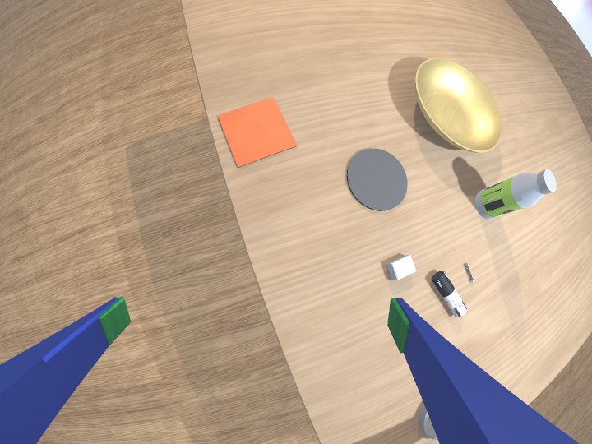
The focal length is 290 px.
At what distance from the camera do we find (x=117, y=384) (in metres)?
0.82

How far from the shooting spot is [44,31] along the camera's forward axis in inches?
40.67

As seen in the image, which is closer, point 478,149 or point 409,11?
point 478,149

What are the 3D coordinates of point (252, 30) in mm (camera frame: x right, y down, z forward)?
(-71, -317, 400)

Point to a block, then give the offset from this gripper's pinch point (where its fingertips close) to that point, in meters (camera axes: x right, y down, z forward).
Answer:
(401, 267), offset (0.149, 0.022, 0.240)

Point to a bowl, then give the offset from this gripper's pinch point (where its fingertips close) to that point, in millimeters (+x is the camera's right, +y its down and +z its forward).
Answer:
[458, 105], offset (300, -237, 319)

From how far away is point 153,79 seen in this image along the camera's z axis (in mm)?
1046

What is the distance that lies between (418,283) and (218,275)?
734 mm

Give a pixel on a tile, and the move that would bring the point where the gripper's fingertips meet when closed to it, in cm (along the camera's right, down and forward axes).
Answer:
[256, 131], offset (-3.4, -15.2, 26.4)

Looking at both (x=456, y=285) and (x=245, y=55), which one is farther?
(x=245, y=55)

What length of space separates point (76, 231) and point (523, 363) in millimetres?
1387

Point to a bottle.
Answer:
(514,193)

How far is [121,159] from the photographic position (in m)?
0.97

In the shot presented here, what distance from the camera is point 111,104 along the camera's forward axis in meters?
1.00

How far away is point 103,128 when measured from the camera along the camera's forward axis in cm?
98.2

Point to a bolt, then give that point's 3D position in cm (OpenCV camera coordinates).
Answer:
(469, 274), at (25.4, 7.6, 36.4)

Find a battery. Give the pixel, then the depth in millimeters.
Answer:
(449, 293), 339 millimeters

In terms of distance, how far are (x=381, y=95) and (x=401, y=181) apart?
0.14m

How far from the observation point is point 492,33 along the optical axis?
19.61 inches

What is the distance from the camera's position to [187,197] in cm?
97.8

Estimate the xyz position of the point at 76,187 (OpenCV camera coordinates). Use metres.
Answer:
(-0.891, -0.142, 0.927)

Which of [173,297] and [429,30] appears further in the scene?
[173,297]

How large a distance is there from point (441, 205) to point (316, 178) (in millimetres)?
188
